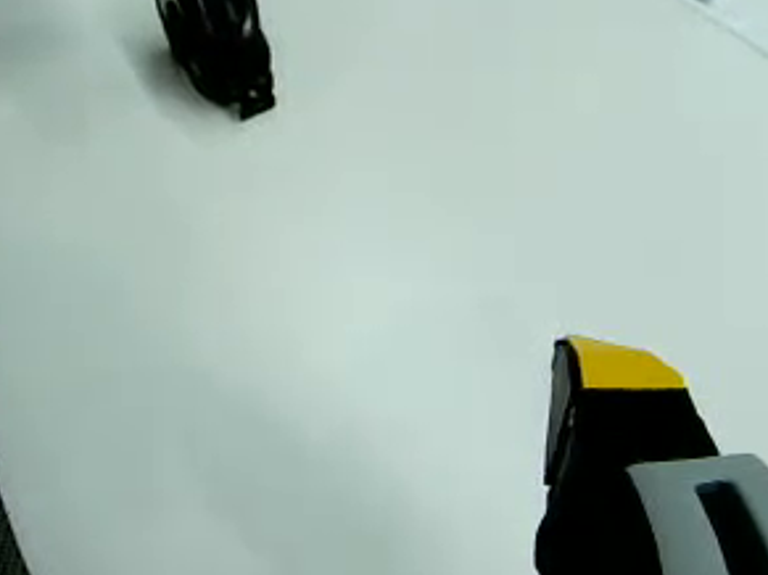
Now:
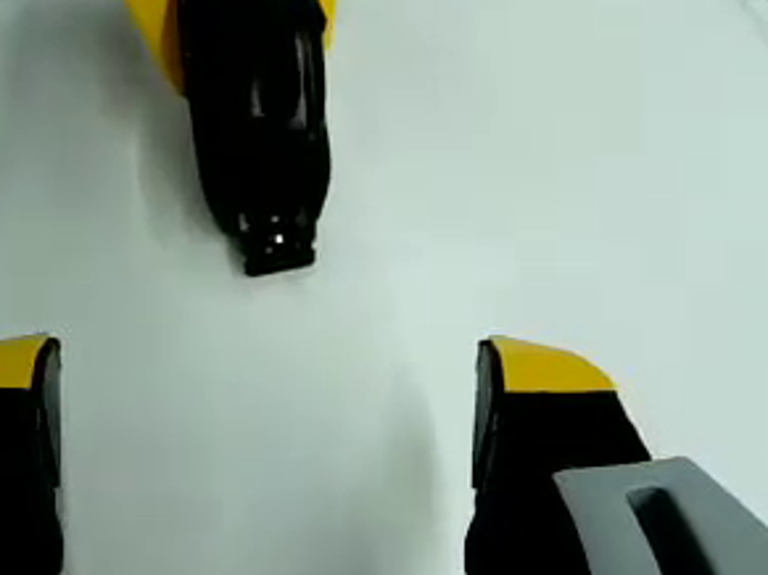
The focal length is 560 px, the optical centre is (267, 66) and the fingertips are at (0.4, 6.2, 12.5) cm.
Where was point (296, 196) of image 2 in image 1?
[256, 70]
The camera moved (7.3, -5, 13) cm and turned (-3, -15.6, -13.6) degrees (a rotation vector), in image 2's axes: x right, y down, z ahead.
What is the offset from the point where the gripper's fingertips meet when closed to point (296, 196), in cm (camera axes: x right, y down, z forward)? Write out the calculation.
Same point in image 1: (256, 70)
Lens distortion: small
Without the rotation = (256, 70) rotated by (3, 15.6, 13.6) degrees = (413, 56)
Parallax in y = 56 - 196 = -140 px
Pixels from centre = 56 - 66 = -10 px
Depth = (focal length * move down - pixels from centre * move ahead) / parallax = (560 * (-5) - (-10) * 13) / (-140) = (-2800 - (-130)) / (-140) = -2670 / (-140) = 19.1 cm
Right of the camera = (x - centre x) * depth / focal length = (296 - 267) * 19.1 / 560 = 1.0 cm
Down from the camera = (y - centre y) * depth / focal length = (196 - 66) * 19.1 / 560 = 4.4 cm
From the fingertips = (right, down, depth) - fingertips = (1.0, 4.4, 19.1) - (0.4, 6.2, 12.5) = (0.6, -1.8, 6.6) cm
Would the fingertips close on that exact spot? no
